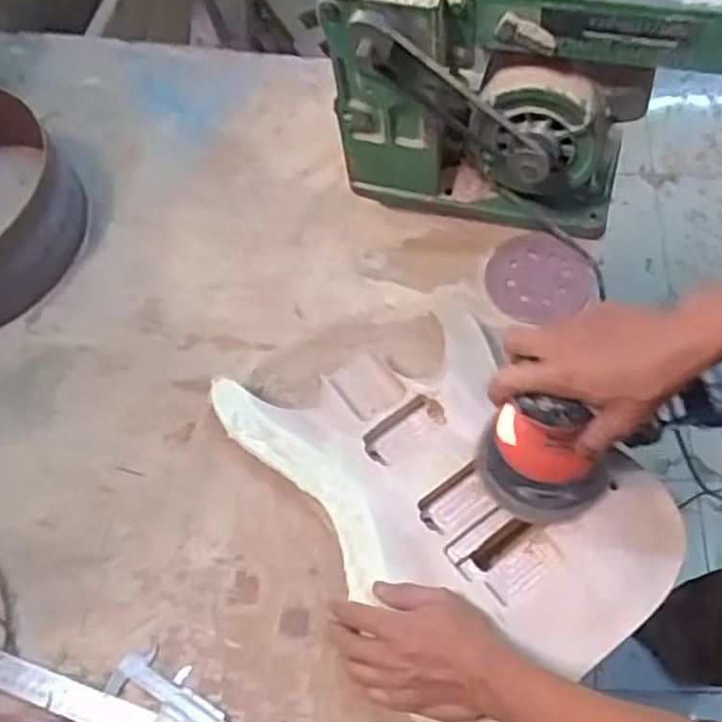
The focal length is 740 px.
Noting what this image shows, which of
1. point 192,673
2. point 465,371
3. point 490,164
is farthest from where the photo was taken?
point 490,164

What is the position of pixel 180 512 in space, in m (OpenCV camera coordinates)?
(-0.177, 0.152, 0.747)

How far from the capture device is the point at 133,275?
898mm

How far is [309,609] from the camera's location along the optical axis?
0.684 metres

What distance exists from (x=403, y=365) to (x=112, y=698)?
16.94 inches

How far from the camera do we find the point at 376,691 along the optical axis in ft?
1.928

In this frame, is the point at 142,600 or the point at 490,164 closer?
the point at 142,600

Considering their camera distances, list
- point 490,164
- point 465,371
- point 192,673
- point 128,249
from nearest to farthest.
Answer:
1. point 192,673
2. point 465,371
3. point 490,164
4. point 128,249

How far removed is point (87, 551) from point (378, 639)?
318 mm

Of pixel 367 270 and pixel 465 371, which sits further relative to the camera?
pixel 367 270

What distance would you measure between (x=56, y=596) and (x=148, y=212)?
457mm

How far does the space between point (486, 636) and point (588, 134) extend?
0.504m

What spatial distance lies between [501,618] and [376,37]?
1.711ft

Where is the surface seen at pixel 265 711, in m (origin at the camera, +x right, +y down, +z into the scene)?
(-0.084, 0.311, 0.643)

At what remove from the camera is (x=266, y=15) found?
2031 millimetres

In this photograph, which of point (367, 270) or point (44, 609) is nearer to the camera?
point (44, 609)

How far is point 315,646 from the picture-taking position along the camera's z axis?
665 mm

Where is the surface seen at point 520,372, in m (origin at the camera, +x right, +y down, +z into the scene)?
(0.118, 0.009, 0.537)

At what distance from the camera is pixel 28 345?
863 millimetres

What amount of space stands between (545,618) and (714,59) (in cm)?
51.6

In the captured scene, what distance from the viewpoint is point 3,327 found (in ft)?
2.908

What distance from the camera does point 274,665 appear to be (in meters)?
0.663

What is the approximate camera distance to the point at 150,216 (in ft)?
3.091
